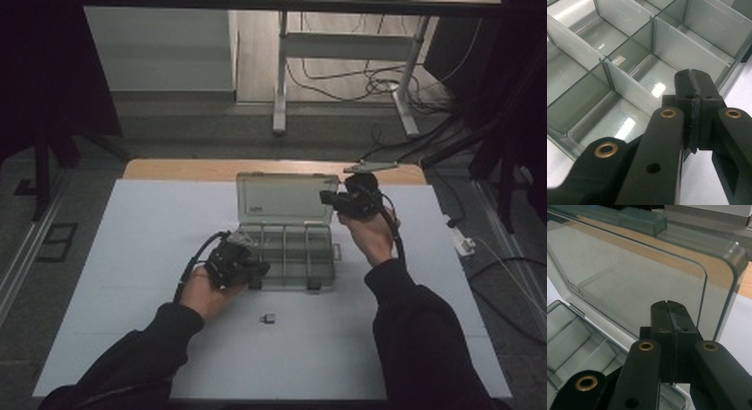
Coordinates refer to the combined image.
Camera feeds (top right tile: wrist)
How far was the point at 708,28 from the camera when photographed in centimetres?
16.3

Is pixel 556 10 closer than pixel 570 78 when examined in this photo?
No

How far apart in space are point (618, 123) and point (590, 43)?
0.079 meters

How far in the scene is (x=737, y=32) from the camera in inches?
5.73

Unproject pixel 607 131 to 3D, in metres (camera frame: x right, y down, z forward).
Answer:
(-0.030, 0.021, 0.140)

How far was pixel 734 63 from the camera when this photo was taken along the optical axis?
0.366 feet

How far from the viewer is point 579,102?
125 mm

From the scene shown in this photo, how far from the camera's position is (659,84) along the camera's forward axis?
156 millimetres

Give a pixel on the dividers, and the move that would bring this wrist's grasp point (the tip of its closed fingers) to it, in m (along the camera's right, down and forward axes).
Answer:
[565,40], offset (-0.079, -0.039, 0.034)

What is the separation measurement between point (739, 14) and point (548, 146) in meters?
0.169

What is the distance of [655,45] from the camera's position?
155 millimetres

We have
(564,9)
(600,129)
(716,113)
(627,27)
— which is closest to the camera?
(716,113)

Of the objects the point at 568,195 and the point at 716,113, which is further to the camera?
the point at 716,113

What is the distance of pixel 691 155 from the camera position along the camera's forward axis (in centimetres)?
13.3

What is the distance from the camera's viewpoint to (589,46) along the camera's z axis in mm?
119

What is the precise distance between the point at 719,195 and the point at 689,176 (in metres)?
0.025

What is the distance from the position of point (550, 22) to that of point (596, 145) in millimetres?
104

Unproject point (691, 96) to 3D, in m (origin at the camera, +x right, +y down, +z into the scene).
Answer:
(0.020, -0.003, 0.085)
